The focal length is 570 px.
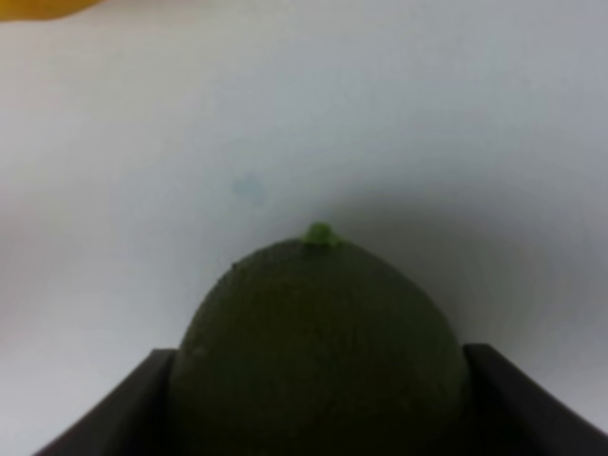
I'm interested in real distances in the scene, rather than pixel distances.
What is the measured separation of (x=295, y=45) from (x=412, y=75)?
0.027 metres

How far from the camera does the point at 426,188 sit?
0.434ft

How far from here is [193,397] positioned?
9.0 centimetres

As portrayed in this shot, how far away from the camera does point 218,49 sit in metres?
0.131

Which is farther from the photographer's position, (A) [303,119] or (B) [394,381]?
(A) [303,119]

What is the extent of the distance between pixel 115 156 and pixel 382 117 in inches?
2.58

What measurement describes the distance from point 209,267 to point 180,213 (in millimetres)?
16

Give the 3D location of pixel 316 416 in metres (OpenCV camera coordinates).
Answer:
(0.002, 0.026, 0.083)

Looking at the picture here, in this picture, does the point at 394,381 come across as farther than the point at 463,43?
No

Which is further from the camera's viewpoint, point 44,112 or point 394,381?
point 44,112

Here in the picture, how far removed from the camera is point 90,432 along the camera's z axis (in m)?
0.081

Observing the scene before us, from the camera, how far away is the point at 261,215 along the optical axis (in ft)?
0.459

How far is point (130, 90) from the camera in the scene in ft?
0.449

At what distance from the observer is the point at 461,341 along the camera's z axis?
5.51 inches

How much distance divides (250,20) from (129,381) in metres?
0.081

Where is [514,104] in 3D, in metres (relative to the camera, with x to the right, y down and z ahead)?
(0.046, -0.028, 0.125)

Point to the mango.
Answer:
(38, 9)

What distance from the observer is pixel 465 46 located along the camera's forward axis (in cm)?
12.3
